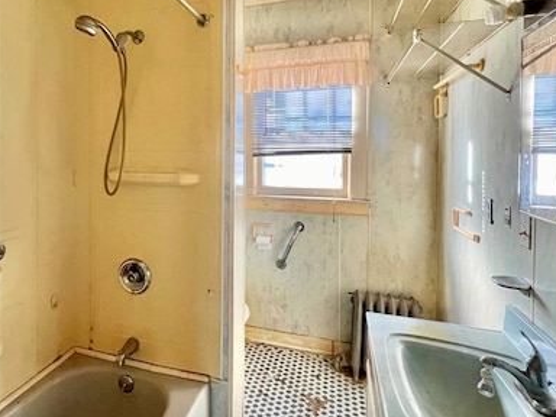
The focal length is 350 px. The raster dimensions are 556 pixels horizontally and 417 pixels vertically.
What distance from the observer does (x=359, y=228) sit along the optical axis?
2599 mm

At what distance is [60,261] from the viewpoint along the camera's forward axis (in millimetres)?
1518

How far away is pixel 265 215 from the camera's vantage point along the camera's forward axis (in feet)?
8.70

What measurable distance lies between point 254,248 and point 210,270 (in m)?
1.13

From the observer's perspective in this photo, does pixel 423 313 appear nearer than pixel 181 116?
No

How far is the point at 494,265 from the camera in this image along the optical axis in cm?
165

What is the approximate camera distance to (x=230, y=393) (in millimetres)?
1663

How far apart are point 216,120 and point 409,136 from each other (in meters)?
1.50

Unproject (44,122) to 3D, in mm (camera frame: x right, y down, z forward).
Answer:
(-1056, -386, 1339)

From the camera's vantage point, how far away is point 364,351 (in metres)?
2.57

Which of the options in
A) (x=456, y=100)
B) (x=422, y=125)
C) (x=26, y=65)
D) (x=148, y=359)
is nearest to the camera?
(x=26, y=65)

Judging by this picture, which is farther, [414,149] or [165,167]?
[414,149]

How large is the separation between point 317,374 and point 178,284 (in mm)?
1318

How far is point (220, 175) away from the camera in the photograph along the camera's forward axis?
1511mm

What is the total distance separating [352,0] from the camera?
7.80 ft

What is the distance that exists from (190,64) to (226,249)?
85 centimetres

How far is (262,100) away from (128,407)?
2.08 m

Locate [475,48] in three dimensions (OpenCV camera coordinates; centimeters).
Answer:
(84, -73, 167)

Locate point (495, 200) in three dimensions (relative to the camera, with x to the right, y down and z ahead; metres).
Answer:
(0.84, -0.06, 1.62)

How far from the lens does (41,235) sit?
140 cm

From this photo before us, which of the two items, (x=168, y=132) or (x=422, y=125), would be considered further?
(x=422, y=125)

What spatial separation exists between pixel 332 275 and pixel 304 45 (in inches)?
64.8

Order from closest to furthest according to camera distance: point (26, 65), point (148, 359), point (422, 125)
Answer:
point (26, 65), point (148, 359), point (422, 125)
